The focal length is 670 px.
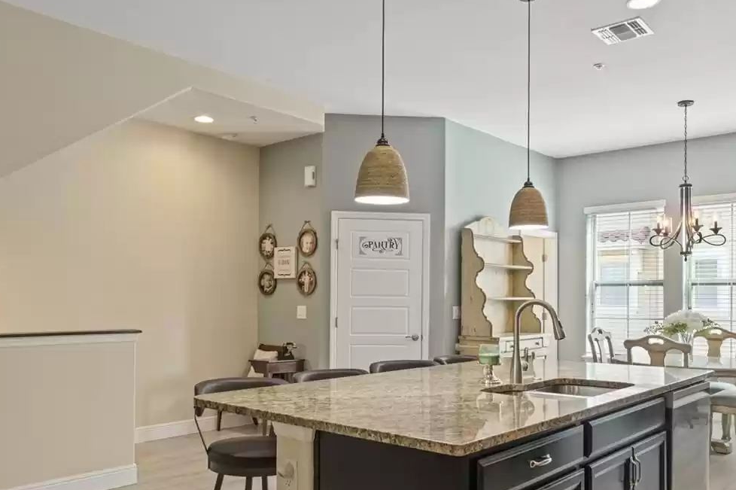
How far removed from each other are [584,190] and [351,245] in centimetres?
340

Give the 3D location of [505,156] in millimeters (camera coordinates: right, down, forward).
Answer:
(1483, -940, 7378)

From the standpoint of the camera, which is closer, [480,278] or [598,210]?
[480,278]

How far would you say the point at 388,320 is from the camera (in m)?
6.25

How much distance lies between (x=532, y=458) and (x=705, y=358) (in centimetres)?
462

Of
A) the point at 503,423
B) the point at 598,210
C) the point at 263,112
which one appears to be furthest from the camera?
the point at 598,210

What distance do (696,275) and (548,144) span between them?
6.95 ft

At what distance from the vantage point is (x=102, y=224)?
5693 millimetres

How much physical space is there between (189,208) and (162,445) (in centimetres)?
217

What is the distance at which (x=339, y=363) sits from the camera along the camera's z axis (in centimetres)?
614

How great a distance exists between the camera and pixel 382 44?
4235 mm

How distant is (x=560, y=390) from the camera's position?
10.7 feet

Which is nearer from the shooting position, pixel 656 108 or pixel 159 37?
pixel 159 37

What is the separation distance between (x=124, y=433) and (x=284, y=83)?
116 inches

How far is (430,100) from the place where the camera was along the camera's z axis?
19.4ft

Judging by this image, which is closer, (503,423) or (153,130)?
(503,423)

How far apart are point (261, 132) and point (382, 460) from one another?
476cm

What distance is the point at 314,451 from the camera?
86.5 inches

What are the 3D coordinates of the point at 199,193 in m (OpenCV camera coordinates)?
(-1.61, -0.49, 6.40)

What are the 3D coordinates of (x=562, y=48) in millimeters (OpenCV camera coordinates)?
(1311, -1316, 4669)

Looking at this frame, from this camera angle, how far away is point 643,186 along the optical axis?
7.65 metres

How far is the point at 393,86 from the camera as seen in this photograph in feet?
18.1

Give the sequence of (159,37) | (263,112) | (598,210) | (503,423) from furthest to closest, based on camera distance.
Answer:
1. (598,210)
2. (263,112)
3. (159,37)
4. (503,423)
